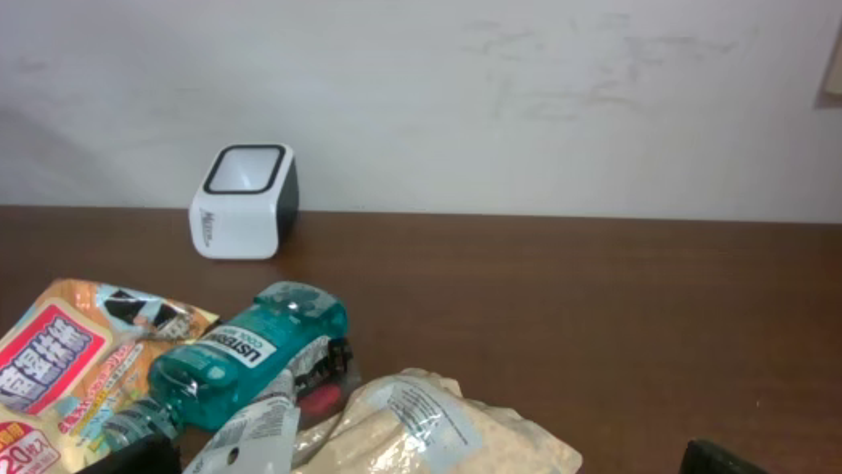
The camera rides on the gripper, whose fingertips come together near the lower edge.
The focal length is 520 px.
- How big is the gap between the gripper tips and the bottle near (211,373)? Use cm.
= 26.6
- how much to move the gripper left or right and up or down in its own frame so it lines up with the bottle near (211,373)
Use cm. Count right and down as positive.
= -13.5, 12.0
